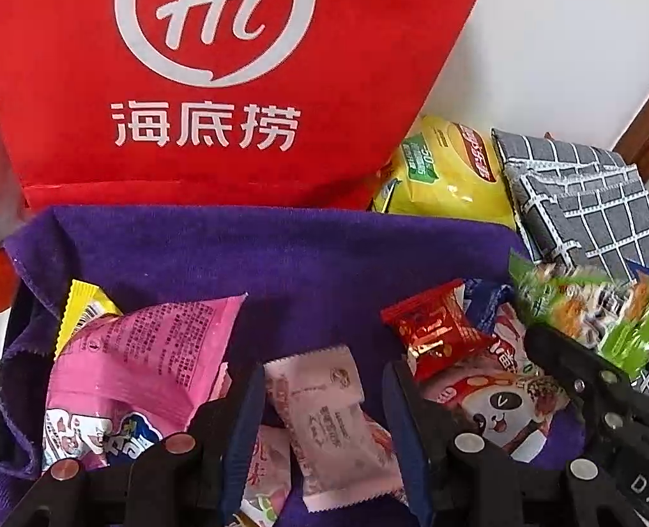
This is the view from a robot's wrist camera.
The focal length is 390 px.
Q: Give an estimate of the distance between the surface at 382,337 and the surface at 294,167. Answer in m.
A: Approx. 0.11 m.
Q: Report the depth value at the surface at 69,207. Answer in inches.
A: Approx. 7 in.
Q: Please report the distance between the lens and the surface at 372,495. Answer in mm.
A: Approx. 153 mm.
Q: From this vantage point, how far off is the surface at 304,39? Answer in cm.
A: Approx. 15 cm.
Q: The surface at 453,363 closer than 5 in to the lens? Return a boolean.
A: False
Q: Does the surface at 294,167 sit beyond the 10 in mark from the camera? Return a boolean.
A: False
